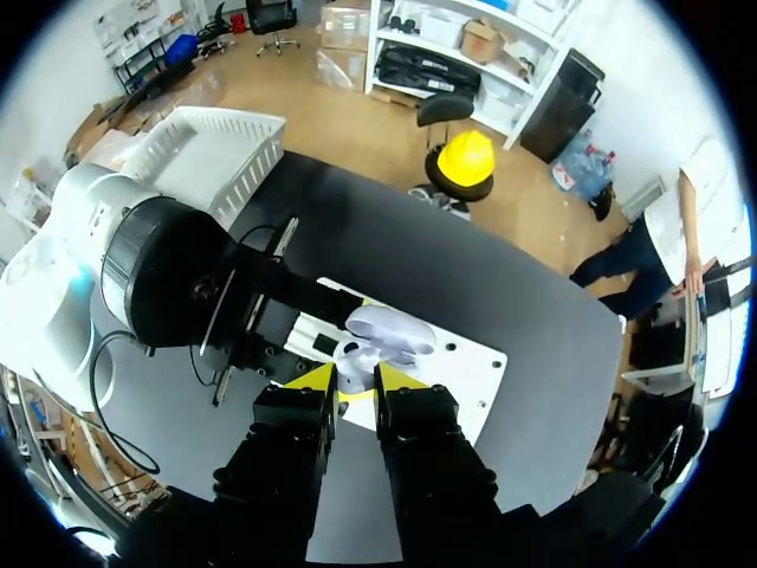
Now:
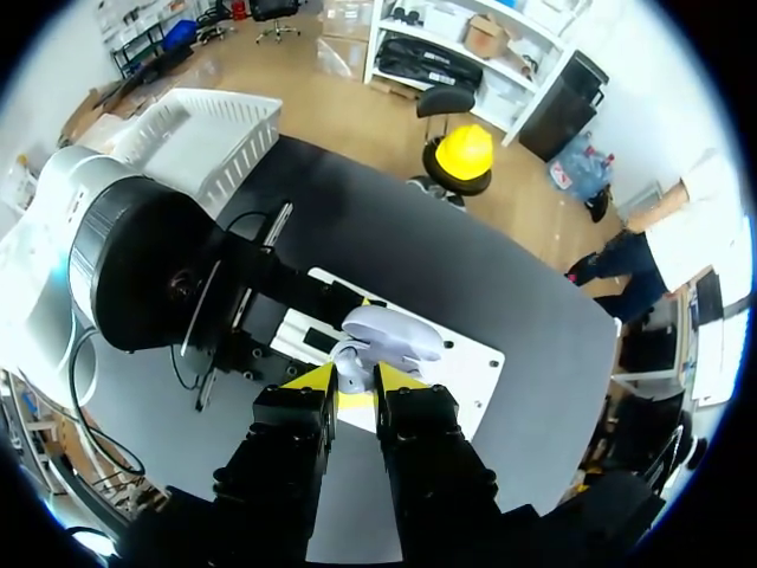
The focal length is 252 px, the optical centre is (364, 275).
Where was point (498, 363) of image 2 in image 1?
[501, 364]
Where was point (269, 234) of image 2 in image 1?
[278, 246]
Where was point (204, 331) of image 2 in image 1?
[221, 333]
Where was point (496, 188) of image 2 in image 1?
[499, 192]
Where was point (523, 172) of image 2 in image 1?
[525, 174]
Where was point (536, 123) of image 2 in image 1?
[536, 125]
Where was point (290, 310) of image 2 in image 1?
[300, 315]
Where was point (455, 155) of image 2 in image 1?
[457, 162]
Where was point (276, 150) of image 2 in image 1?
[281, 166]
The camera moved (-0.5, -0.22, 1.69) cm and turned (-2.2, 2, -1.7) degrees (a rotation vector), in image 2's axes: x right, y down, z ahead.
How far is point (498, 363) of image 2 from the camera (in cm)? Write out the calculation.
In image 1: (501, 364)
Lens distortion: too large to triangulate
Depth ≈ 30.1 cm
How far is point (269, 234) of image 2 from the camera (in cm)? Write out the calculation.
In image 1: (278, 246)
Lens distortion: small
Without the rotation = (278, 246) rotated by (2.2, -2, 1.7) degrees = (269, 233)
Parallax in y = 233 − 234 = -1 px, too small to triangulate
Depth ≈ 12.8 cm
